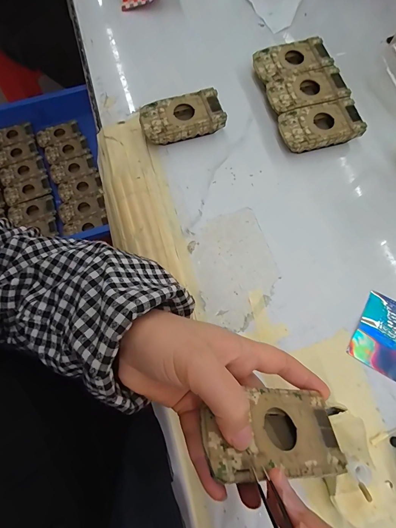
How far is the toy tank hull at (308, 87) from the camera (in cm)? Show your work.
Opposite edges: (267, 99), (342, 79)
True span ≈ 9.8 cm
Apparent span = √((342 − 267)² + (99 − 79)²) = 78 px
Focal length ≈ 300 px
Distance = focal length × true span / apparent span = 300 × 9.8 / 78 = 37.7 cm
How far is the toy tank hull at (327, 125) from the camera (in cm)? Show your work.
Opposite edges: (280, 135), (360, 116)
True span ≈ 10.0 cm
Apparent span = √((360 − 280)² + (135 − 116)²) = 82 px
Distance = focal length × true span / apparent span = 300 × 10.0 / 82 = 36.6 cm
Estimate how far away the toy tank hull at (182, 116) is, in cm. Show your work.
Opposite edges: (141, 128), (222, 108)
True span ≈ 10.1 cm
Apparent span = √((222 − 141)² + (128 − 108)²) = 83 px
Distance = focal length × true span / apparent span = 300 × 10.1 / 83 = 36.5 cm
